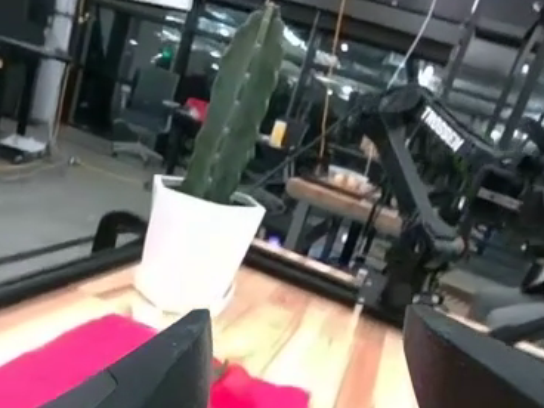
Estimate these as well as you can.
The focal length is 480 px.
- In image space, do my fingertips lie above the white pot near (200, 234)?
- No.
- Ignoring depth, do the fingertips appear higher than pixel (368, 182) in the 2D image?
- No.
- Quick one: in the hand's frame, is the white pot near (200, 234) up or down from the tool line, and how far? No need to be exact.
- Down 0.12 meters.
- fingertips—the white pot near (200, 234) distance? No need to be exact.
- 0.44 meters.
